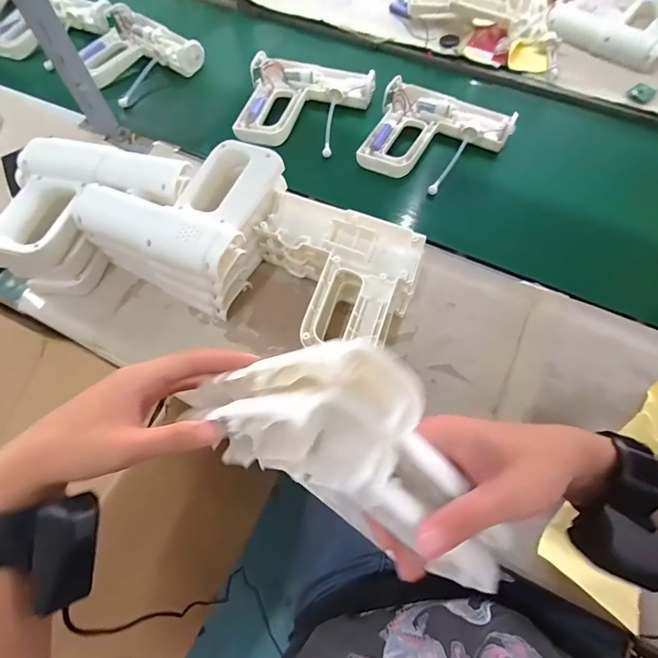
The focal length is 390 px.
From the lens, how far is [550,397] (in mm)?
462

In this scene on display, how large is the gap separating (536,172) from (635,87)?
217 mm

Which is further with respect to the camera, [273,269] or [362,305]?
[273,269]

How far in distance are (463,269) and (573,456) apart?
1.131 feet

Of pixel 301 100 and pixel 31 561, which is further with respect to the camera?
pixel 301 100

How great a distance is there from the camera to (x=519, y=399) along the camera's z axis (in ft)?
1.536

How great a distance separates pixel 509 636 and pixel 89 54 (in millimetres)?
1091

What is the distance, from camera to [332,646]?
361mm

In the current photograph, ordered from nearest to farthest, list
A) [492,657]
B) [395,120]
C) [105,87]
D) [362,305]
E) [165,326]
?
[492,657]
[362,305]
[165,326]
[395,120]
[105,87]

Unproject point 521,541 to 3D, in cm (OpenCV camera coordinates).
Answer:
(20.5, 22.7, 41.4)

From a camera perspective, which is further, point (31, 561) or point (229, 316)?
point (229, 316)

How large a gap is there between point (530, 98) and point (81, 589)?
2.985 ft

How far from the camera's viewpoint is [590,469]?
0.241 metres

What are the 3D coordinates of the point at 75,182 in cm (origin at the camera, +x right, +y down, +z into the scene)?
(-32.2, -18.6, 49.2)

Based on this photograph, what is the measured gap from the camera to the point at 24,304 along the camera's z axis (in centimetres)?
54.7

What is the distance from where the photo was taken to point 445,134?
653mm

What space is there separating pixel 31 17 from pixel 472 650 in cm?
87.5

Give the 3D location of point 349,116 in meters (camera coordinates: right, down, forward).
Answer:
(0.035, -0.371, 0.678)

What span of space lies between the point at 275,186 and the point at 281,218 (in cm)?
4.1

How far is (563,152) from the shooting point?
79.2 cm

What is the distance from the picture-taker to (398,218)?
68.1 centimetres

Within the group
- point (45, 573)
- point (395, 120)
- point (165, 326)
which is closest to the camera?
point (45, 573)

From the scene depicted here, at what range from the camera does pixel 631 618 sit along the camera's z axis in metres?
0.353
